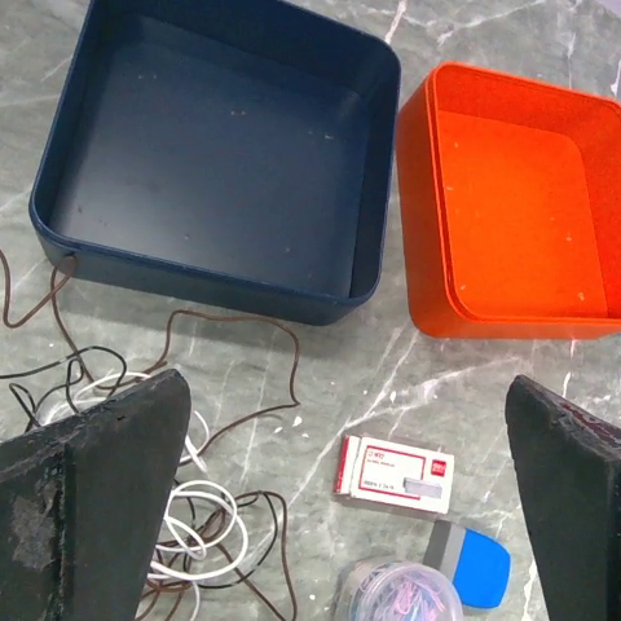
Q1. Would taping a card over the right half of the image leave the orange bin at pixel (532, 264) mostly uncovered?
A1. No

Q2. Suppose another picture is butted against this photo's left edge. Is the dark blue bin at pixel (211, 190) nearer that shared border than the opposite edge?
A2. Yes

